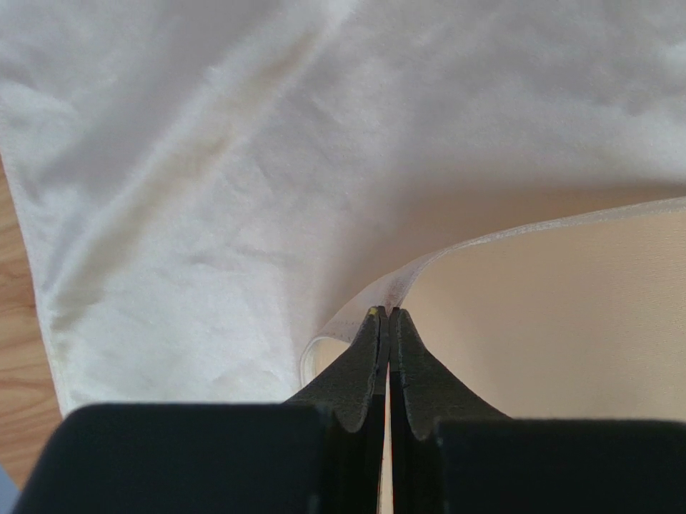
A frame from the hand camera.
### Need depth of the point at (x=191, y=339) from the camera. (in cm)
26.5 centimeters

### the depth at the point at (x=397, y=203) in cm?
20.8 centimeters

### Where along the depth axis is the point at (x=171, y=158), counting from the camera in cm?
22.8 centimeters

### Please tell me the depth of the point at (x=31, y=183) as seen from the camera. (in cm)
25.3 centimeters

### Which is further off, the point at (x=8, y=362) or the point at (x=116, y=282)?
the point at (x=8, y=362)

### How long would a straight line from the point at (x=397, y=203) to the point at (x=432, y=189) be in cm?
1.7 centimeters

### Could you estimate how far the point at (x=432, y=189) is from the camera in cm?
20.2 centimeters

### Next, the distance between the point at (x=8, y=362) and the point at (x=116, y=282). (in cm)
10.8 centimeters

